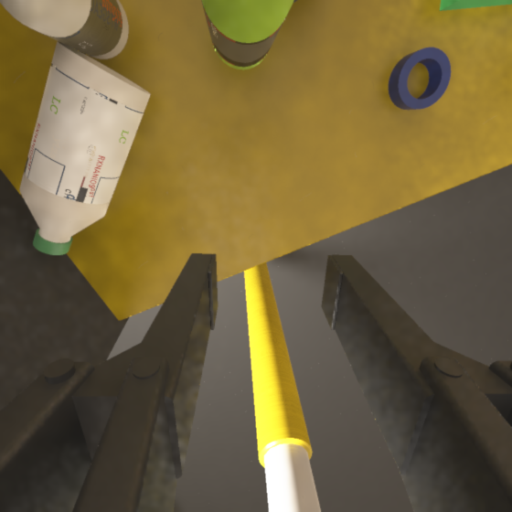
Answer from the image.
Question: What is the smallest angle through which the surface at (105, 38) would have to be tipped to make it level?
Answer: 90 deg.

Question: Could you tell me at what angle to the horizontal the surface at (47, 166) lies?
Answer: 12 deg.

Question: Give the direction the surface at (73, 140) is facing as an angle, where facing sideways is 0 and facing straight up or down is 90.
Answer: 82 deg.

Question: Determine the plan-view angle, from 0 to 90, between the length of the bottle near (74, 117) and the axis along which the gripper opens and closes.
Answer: 62 deg.

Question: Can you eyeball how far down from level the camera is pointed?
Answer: 65 deg.

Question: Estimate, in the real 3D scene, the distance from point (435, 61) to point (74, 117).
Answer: 31 cm.

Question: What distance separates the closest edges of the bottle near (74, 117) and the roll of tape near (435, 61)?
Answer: 22 cm.

